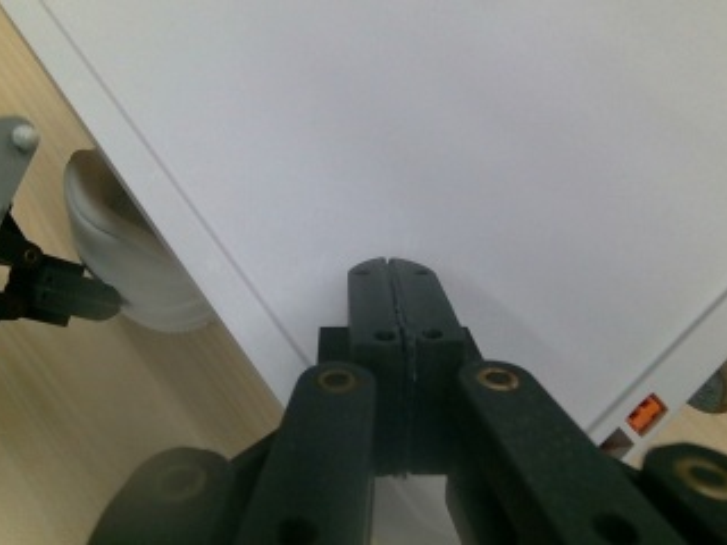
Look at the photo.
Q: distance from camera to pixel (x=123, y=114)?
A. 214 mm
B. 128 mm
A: B
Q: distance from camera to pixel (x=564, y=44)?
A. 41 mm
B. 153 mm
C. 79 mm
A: B
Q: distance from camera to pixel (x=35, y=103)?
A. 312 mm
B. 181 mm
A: A
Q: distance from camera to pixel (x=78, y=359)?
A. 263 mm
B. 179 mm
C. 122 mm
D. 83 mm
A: A
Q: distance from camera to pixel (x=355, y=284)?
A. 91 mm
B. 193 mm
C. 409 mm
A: A
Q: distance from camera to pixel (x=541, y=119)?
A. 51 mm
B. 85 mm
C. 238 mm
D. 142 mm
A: D
